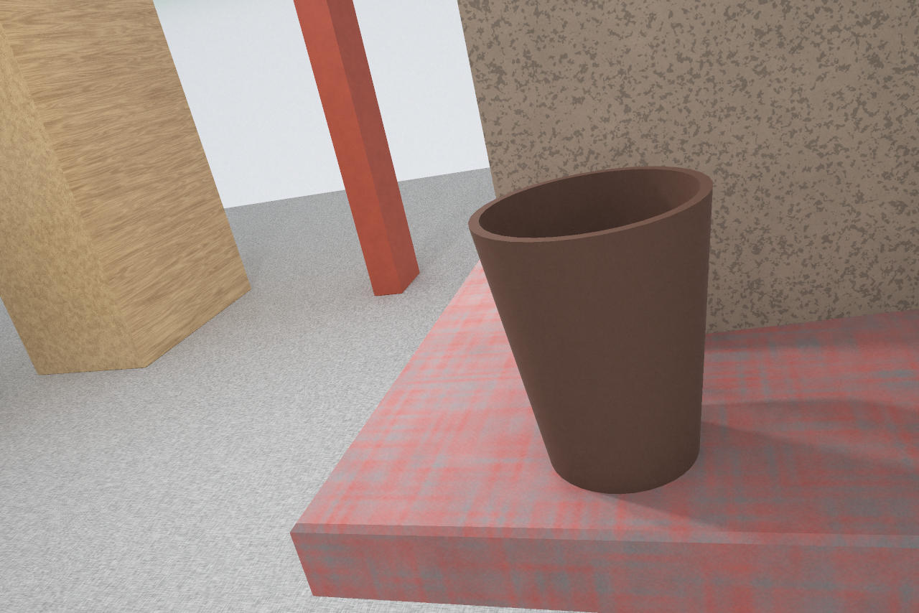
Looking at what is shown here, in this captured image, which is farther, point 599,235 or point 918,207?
point 918,207

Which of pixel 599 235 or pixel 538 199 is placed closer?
pixel 599 235

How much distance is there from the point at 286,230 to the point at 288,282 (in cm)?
114.8

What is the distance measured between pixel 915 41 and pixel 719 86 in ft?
0.198

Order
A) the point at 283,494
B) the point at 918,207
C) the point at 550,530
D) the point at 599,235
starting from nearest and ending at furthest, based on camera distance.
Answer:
the point at 599,235 → the point at 550,530 → the point at 918,207 → the point at 283,494

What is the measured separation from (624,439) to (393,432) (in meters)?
0.097

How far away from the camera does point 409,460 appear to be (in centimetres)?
24.2

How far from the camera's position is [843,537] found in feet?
0.564

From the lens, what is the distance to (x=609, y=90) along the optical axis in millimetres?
250

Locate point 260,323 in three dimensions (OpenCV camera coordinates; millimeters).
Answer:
(-837, 71, 3005)

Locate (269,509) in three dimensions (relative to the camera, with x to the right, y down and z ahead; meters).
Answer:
(-0.461, 0.492, 1.736)

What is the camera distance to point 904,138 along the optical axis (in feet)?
0.792

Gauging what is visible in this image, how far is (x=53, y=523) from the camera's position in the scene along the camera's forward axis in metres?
1.885

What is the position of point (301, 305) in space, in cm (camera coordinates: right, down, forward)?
(-68.8, -0.5, 310.9)

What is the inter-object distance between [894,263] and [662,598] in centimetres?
15.4

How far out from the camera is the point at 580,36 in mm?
244

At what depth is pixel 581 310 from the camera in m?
0.175

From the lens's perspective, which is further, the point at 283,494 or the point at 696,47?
the point at 283,494

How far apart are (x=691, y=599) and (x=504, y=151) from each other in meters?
0.160

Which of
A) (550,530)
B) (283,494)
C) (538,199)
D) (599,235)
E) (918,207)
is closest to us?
(599,235)

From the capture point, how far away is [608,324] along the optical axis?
0.175 metres

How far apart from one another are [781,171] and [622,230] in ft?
0.394

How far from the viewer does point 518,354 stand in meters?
0.199
